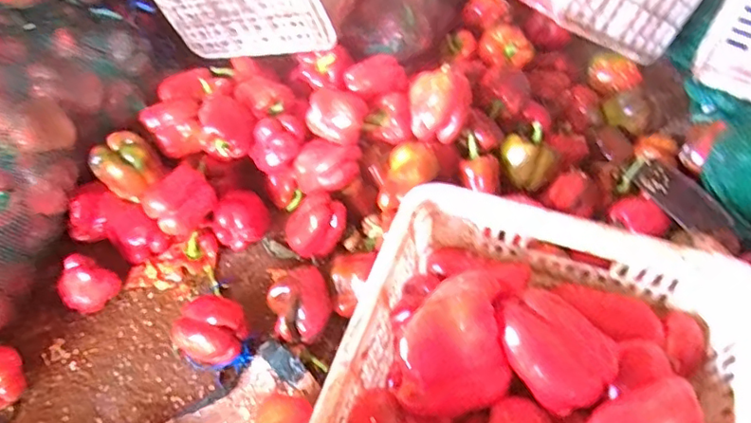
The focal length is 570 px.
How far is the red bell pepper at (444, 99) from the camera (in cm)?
99.1
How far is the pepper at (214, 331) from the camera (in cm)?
84.5
